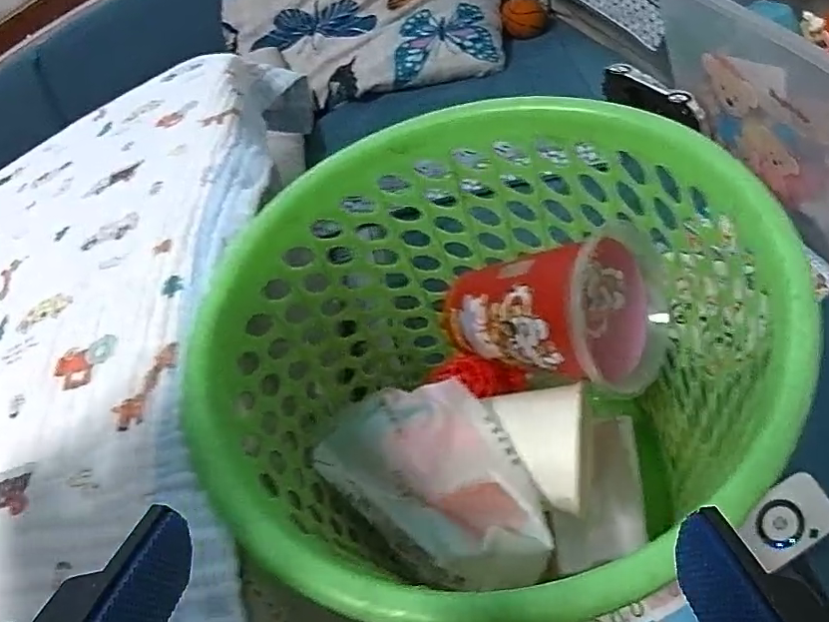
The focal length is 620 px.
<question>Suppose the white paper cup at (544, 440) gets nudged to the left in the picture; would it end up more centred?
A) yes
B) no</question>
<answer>A</answer>
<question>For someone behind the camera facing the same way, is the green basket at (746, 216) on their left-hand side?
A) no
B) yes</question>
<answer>A</answer>
